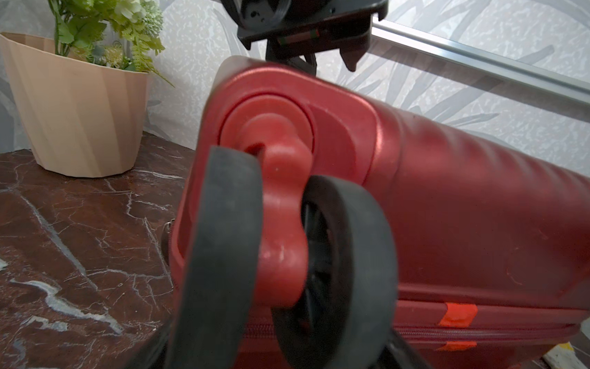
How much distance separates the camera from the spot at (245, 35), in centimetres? Its depth is about 16.9 centimetres.
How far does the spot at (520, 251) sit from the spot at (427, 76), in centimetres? It comes to 49.0 centimetres.
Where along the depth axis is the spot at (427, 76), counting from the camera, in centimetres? Close to 56.1 centimetres.
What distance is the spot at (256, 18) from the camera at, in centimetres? Somewhere near 16.8 centimetres.
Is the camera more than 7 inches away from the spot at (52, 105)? yes
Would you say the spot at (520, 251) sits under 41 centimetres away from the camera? yes
